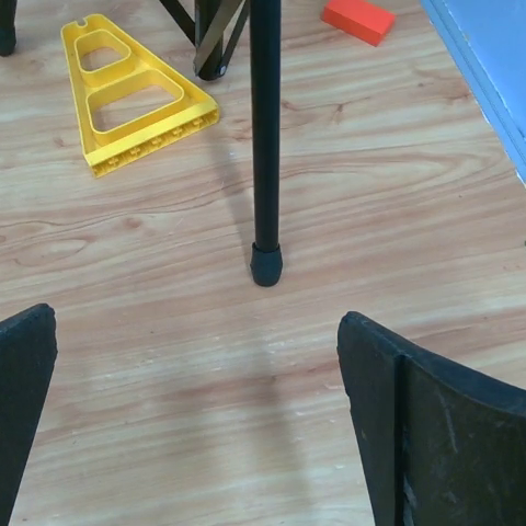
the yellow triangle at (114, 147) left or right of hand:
left
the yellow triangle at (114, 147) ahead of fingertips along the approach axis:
169 millimeters
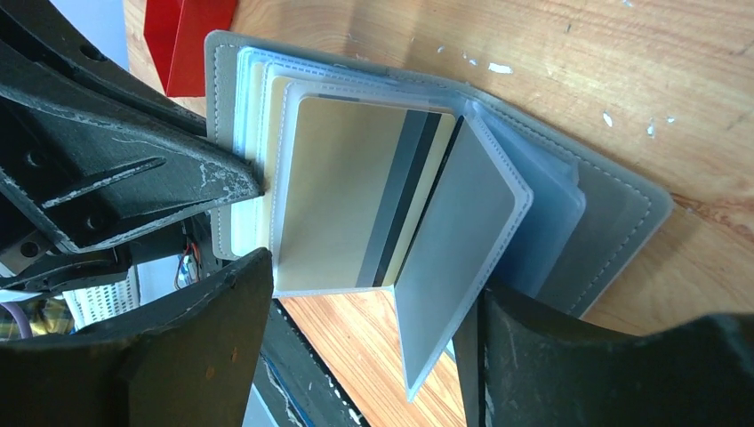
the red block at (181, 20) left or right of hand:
left
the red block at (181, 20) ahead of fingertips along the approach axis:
165 millimeters
